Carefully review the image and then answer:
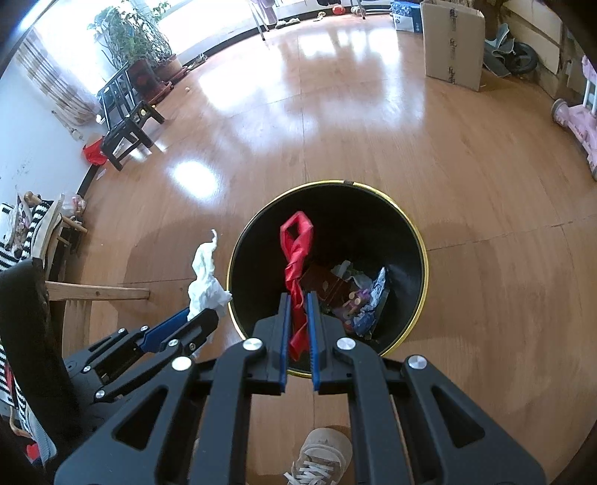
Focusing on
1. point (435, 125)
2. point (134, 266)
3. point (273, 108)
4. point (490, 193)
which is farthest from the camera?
point (273, 108)

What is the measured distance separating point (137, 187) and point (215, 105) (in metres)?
0.655

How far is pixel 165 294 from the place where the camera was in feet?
2.101

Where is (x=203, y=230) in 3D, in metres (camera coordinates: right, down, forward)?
(-0.304, -0.045, 0.688)

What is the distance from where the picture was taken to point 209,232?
676 mm

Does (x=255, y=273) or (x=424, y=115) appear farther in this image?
(x=424, y=115)

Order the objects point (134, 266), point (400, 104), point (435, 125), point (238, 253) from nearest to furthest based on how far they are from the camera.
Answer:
point (238, 253) → point (435, 125) → point (400, 104) → point (134, 266)

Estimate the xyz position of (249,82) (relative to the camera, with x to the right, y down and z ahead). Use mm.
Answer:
(-299, -979, 1107)

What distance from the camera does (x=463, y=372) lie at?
327 millimetres

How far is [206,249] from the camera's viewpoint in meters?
0.167

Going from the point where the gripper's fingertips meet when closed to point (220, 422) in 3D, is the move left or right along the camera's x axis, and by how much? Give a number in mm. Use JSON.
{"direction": "left", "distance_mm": 22}

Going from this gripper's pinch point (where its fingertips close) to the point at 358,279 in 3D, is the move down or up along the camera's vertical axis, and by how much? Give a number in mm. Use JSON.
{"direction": "down", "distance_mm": 29}

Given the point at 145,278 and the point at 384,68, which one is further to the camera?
the point at 384,68

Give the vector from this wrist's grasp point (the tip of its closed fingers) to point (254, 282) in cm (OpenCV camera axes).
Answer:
(-6.5, 1.7, 19.1)

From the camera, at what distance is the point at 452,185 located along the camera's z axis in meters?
0.494

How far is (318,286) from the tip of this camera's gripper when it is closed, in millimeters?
311

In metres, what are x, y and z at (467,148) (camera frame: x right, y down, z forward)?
(0.518, -0.297, 0.519)

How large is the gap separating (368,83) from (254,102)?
0.545 meters

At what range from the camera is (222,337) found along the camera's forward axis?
52.2 cm

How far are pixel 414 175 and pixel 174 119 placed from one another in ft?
5.122

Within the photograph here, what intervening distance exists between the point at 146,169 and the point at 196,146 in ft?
1.391

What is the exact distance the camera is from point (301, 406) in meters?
0.404

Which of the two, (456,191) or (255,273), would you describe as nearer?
(255,273)

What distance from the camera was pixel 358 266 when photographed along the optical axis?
45.6cm

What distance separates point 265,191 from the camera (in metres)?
0.670

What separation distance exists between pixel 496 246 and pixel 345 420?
1.715ft

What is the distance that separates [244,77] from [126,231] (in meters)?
1.193
